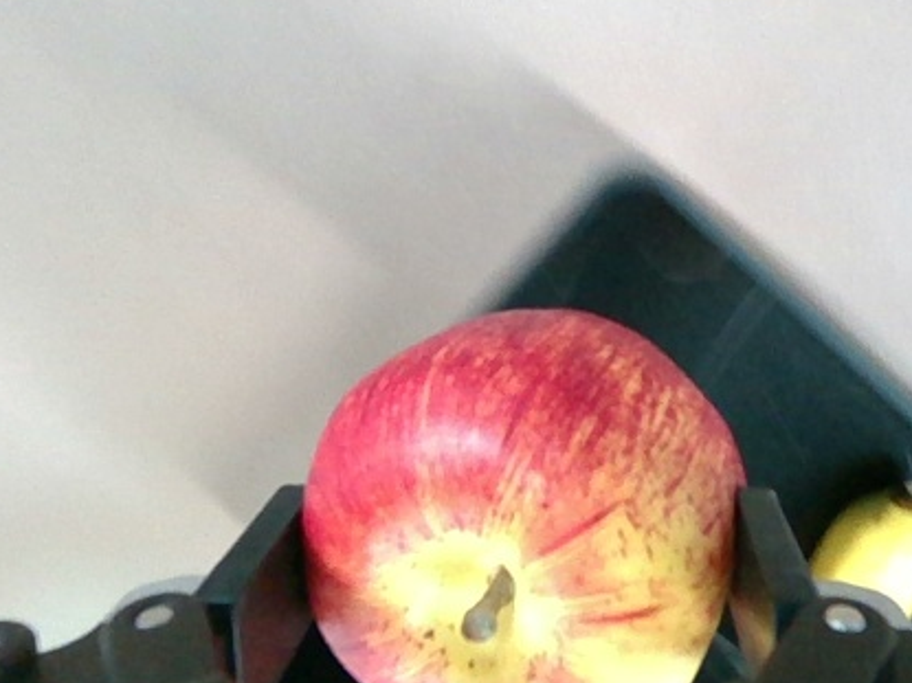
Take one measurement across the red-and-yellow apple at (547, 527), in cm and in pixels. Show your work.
Actual span ≈ 7.0 cm
Edge pixels: (304, 527), (732, 527)
Span in pixels = 732 - 304 = 428 px
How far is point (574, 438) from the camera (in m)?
0.12
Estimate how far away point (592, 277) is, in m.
0.34
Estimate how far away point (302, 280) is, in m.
0.37
